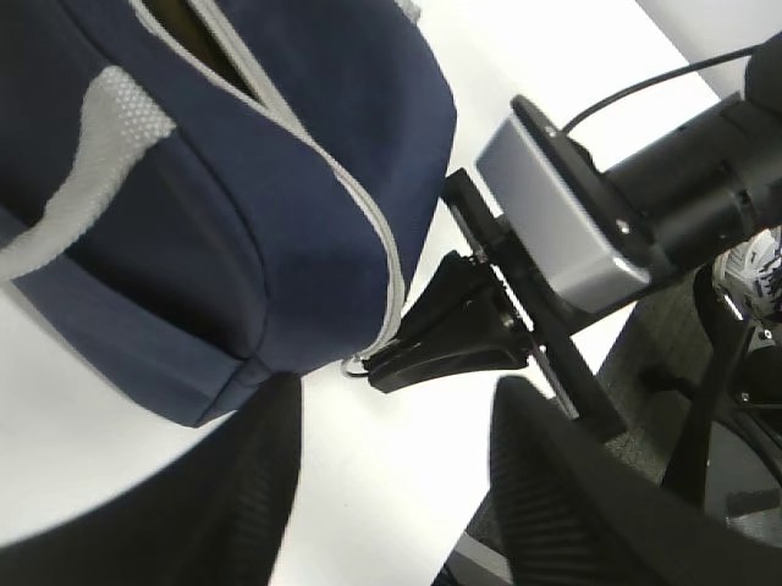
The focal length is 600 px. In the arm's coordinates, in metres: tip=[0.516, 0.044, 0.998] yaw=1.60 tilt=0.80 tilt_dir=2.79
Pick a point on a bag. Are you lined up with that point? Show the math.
Bag: at (218, 194)
Spot straight below the gripper: (240, 472)
Offset right in the image ≈ -0.039 m
Offset up in the image ≈ 0.061 m
Image right, in the arm's axes = (cos(yaw), sin(yaw)) = (cos(1.60), sin(1.60)) = (-0.029, 1.000)
Image up, in the arm's axes = (-sin(yaw), cos(yaw)) = (-1.000, -0.029)
Move = offset right × image right + offset up × image up = -0.039 × (-0.029, 1.000) + 0.061 × (-1.000, -0.029) = (-0.060, -0.041) m
Goal = tip + move = (0.516, 0.044) + (-0.060, -0.041) = (0.456, 0.003) m
Distance to move = √((-0.060)² + (-0.041)²) = 0.073 m
Lined up (within 0.02 m)? 0.073 ≥ 0.02, so no
